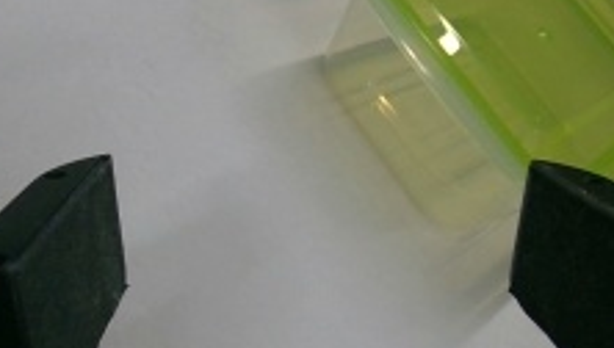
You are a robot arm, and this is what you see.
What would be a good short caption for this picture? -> Green-lidded clear container near open gripper
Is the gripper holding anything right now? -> No, the two dark fingers are apart with nothing held between them.
350 mm: is the container near (507,34) farther than that from the camera? True or false? -> False
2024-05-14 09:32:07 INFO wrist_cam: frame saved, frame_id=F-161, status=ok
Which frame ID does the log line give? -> The log line gives the frame ID as F-161.
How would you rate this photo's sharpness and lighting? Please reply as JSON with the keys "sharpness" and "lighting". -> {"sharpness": "slightly soft", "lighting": "somewhat dim, with bright reflections"}
